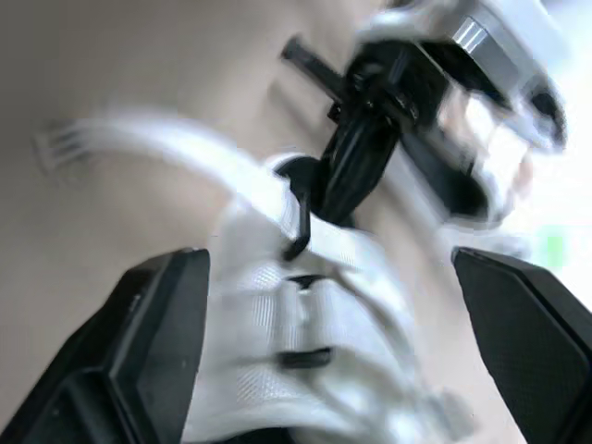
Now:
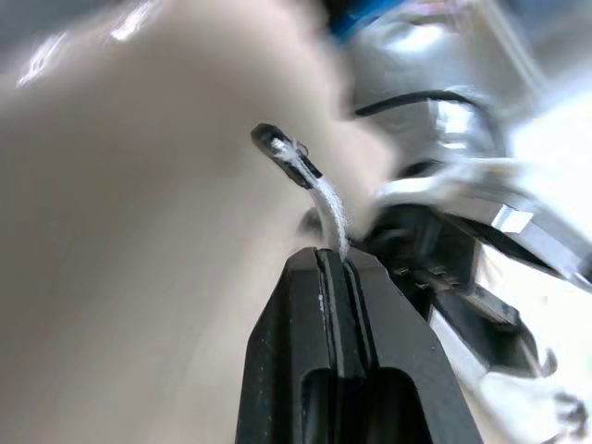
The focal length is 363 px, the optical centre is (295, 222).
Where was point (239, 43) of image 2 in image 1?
out of view
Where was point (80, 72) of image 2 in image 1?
out of view
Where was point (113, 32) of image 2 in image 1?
out of view
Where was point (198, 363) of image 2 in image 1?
[179, 172]
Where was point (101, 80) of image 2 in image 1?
out of view
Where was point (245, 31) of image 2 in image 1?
out of view
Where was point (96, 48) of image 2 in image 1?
out of view
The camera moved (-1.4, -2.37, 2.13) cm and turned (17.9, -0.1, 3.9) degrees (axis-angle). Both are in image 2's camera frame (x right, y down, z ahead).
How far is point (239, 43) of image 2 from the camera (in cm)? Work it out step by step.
In image 1: out of view, so can't triangulate
Depth ~ 26.9 cm
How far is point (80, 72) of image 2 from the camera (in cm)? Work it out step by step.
In image 1: out of view, so can't triangulate
Depth ~ 16.3 cm
